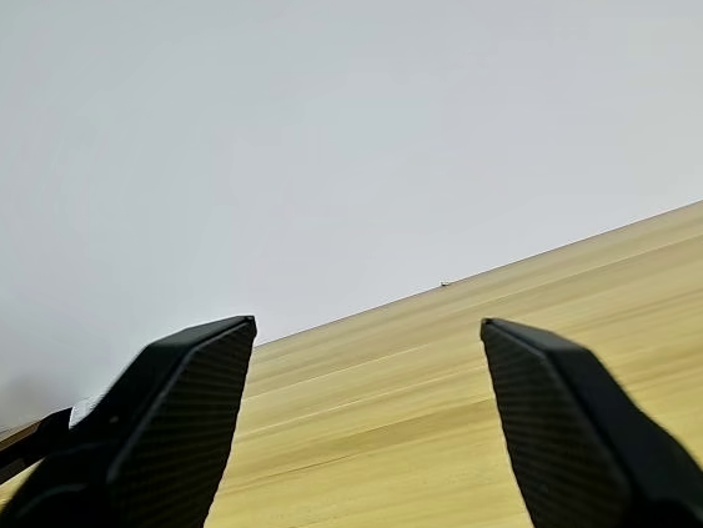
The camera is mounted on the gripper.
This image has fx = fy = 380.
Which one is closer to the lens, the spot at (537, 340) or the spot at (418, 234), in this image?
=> the spot at (537, 340)
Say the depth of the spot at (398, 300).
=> 81.3 cm
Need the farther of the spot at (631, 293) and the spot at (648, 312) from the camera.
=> the spot at (631, 293)
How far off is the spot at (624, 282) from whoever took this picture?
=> 47.0 cm
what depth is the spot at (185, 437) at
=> 6.5 cm
